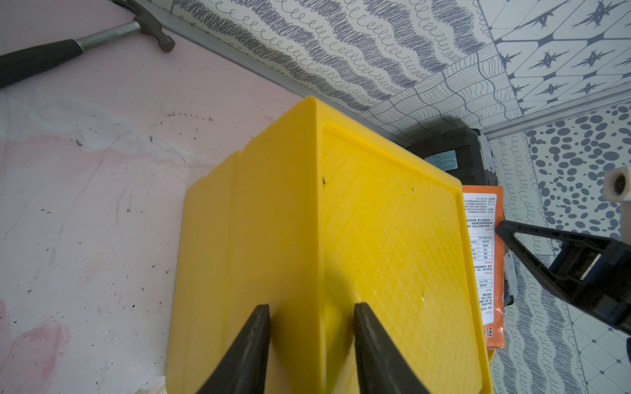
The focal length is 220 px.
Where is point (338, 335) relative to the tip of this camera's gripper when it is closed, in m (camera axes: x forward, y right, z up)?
(-0.015, 0.010, 0.002)

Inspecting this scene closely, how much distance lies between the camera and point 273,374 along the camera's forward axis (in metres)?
0.08

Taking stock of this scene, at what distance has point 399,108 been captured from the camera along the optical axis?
0.49 metres

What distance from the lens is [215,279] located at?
0.14m

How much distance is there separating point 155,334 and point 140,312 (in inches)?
1.00

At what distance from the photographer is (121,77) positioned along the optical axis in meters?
0.24

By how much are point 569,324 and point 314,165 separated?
796 millimetres

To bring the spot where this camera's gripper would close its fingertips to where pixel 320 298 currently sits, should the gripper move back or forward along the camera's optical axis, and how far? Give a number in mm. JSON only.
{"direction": "back", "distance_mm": 20}

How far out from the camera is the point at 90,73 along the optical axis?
0.22 meters

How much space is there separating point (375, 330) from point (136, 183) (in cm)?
26.0

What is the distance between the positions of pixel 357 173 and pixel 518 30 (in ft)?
1.33

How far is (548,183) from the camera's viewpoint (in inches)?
22.38

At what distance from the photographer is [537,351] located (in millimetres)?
554

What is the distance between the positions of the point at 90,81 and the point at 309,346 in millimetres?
304

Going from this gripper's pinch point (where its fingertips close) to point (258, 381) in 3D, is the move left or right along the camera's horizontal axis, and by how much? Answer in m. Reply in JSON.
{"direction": "left", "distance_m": 0.019}

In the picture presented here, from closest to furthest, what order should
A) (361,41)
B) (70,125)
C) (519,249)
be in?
(70,125) < (519,249) < (361,41)

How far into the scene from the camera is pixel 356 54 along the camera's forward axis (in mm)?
352

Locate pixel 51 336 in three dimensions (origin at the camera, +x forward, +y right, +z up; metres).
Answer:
(0.177, -0.210, -0.108)

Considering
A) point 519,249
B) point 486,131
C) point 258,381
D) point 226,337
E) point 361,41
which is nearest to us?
point 258,381

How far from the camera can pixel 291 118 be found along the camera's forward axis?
0.10 meters

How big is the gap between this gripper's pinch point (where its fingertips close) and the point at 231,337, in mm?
47

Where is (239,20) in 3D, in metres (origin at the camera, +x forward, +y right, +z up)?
(0.295, -0.098, 0.217)

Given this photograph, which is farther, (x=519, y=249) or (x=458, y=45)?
(x=458, y=45)

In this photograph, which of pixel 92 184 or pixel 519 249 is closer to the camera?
pixel 92 184

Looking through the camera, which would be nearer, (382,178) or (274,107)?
(382,178)

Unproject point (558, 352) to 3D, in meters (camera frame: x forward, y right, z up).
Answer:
(0.527, 0.589, -0.359)

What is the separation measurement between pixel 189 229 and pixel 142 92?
160 mm
